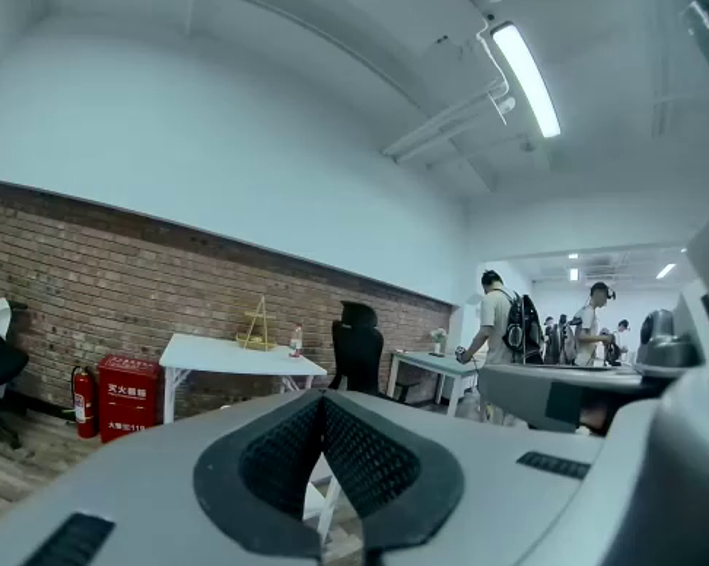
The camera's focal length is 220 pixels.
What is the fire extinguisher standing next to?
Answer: A red box with white Chinese writing
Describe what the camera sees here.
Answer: A wide-angle view shows a bright room with a white upper wall, brick below it, and white tables along the side. A dark gripper fills the bottom of the view, with a black office chair and fire safety equipment beyond it. On the right, several people are standing, some of them wearing backpacks.
From the desk at (234,355), how far is point (489,113) in feet? A rough figure will do.
Answer: 8 feet
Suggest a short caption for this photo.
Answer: Gripper's view of a brick-walled workspace
Is distance camera to the desk at (234,355) smaller than 1 foot? True or false?
Answer: false
